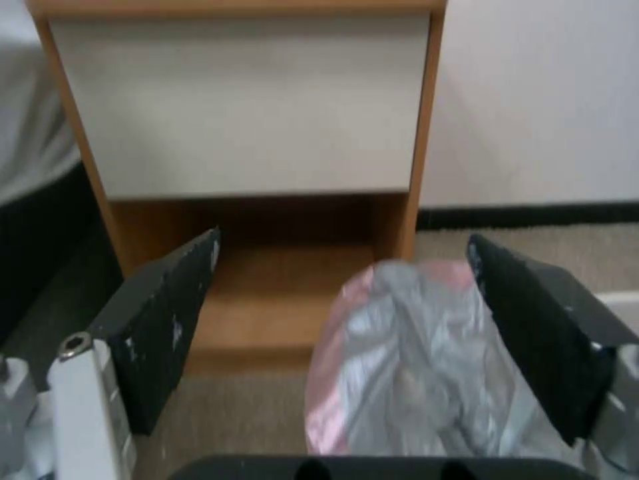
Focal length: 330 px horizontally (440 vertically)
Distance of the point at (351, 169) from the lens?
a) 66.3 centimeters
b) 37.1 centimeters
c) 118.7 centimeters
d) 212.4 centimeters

b)

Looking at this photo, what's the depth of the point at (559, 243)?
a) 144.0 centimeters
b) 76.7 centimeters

b)

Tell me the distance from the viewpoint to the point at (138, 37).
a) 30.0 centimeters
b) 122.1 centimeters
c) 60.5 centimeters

a)

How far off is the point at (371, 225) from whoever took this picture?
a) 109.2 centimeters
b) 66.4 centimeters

b)

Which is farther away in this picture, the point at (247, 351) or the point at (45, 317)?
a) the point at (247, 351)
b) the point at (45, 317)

a)

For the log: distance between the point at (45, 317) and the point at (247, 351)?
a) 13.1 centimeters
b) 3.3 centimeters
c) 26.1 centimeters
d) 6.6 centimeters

c)

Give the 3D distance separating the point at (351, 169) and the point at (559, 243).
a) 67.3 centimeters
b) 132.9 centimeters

a)

